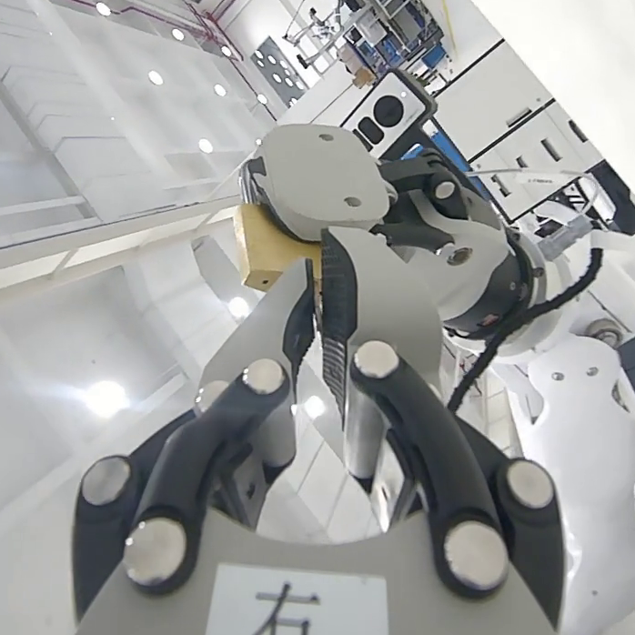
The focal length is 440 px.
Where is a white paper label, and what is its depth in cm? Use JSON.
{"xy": [317, 607], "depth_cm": 5.8}
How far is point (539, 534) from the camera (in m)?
0.065
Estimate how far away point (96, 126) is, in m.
4.610
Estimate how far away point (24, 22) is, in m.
4.433
